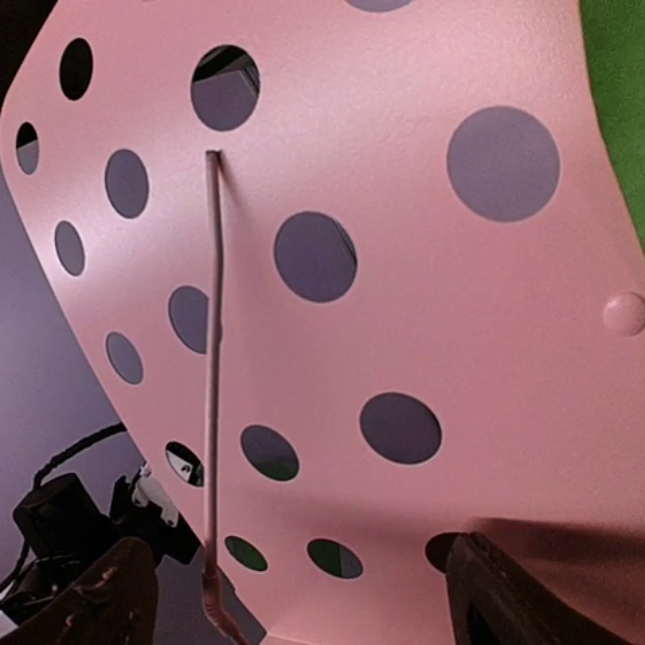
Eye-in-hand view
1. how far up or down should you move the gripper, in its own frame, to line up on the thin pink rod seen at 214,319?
up: 0.046 m
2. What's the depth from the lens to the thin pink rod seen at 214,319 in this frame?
0.104 m
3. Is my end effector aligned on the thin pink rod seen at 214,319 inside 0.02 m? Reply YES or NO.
NO
